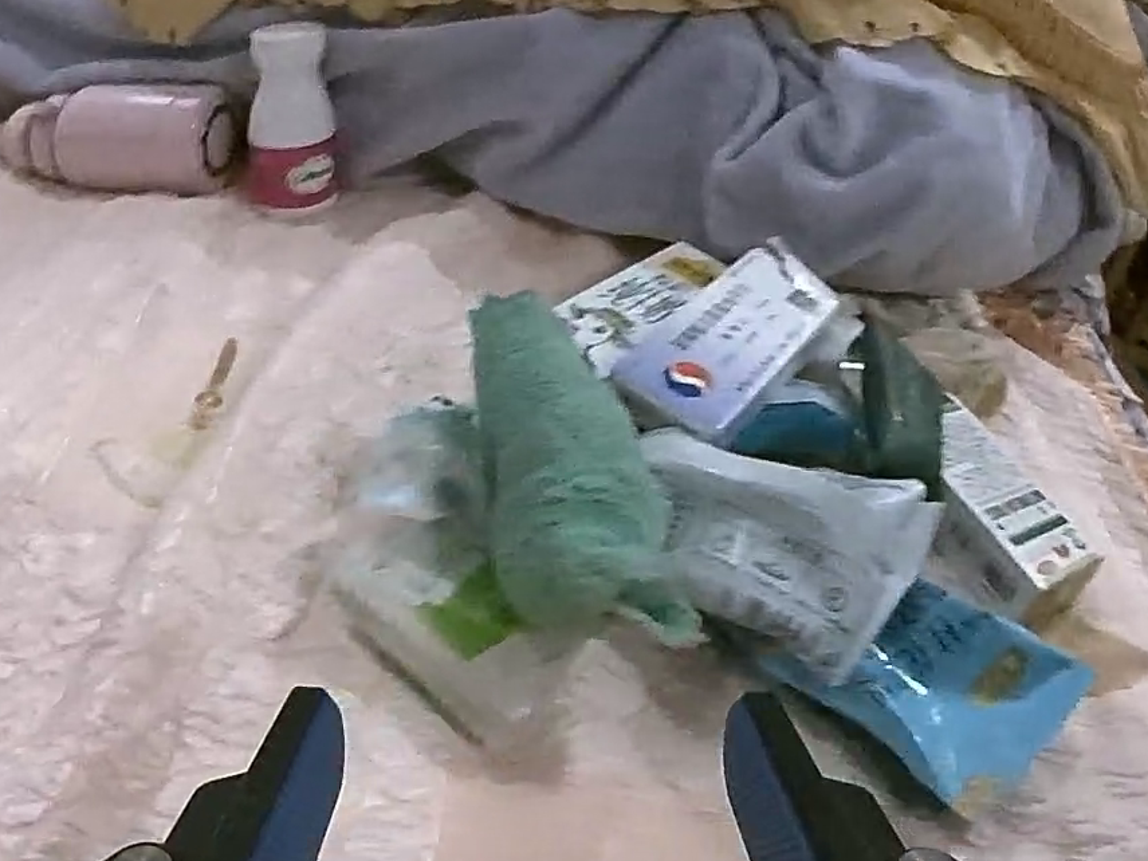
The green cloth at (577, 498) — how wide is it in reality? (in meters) My estimate is 0.044m.
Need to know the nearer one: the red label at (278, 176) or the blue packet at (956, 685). That would be the blue packet.
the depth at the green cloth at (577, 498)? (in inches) About 8.6in.
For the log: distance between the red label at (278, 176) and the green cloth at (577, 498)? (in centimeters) ~30.1cm
